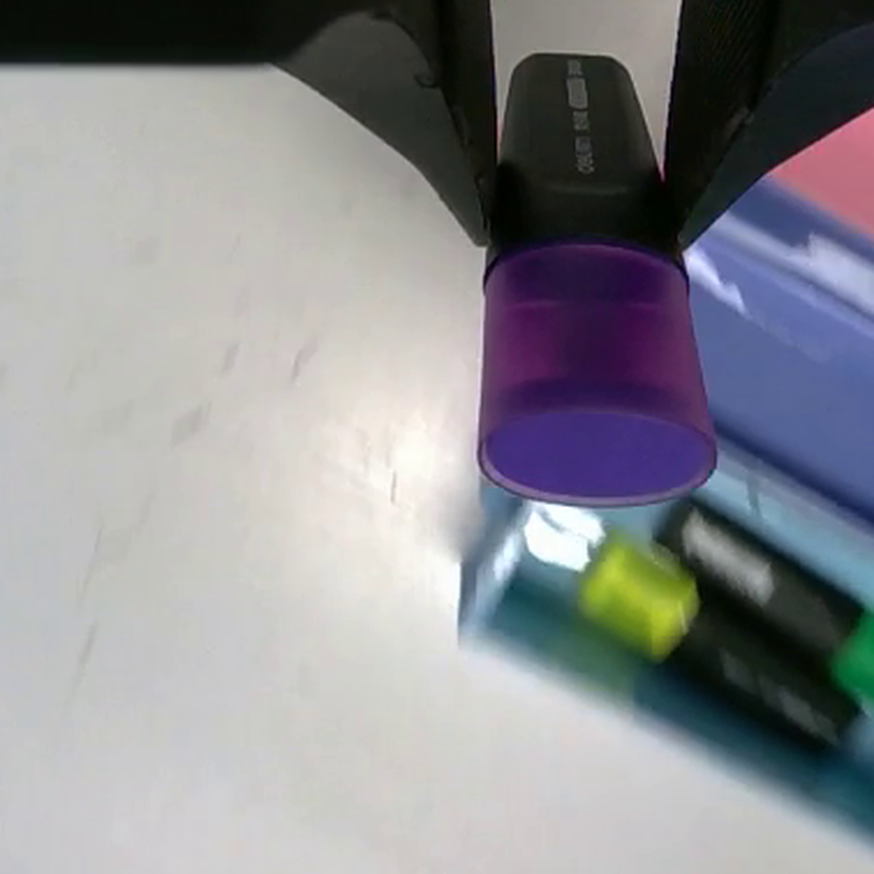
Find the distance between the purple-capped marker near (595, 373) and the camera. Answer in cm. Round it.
11 centimeters
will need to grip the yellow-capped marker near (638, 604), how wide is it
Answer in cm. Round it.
4 centimeters
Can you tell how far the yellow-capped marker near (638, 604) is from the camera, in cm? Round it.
29 centimeters
